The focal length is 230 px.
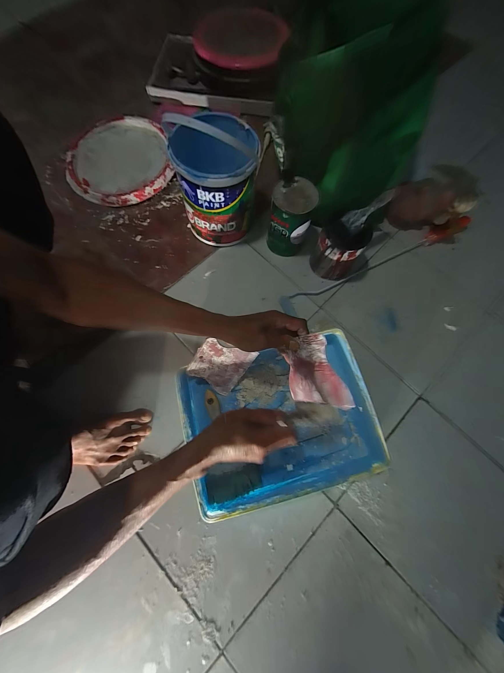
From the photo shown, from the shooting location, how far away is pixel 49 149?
2.332 feet

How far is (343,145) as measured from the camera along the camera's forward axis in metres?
0.506

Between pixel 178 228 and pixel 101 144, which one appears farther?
pixel 101 144

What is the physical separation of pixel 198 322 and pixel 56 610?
0.572 m

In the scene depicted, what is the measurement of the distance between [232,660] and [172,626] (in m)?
0.117

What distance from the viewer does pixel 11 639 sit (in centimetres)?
38.7

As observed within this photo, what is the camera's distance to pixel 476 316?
0.549 m

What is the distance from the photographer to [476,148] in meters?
0.753

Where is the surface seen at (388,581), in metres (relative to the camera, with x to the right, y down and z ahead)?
(0.249, 0.448, 0.407)

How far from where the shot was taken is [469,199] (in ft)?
1.790

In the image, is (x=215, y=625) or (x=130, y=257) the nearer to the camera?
(x=215, y=625)

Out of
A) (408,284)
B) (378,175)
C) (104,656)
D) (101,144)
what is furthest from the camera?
(101,144)

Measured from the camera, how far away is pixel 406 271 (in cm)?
60.5

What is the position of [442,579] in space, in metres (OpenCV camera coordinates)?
(0.354, 0.451, 0.411)

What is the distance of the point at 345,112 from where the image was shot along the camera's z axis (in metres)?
0.451

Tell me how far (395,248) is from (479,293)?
8.93 inches

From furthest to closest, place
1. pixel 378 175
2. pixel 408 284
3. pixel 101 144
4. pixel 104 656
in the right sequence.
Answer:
pixel 101 144, pixel 408 284, pixel 378 175, pixel 104 656

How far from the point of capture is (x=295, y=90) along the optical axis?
391mm

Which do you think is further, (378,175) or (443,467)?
(378,175)

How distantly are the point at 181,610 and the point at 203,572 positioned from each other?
0.066 metres

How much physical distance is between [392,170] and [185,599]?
97.2 centimetres

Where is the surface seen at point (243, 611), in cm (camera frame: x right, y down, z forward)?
(-1.5, 49.0, 39.8)

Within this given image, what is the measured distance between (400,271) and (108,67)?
115.2 cm
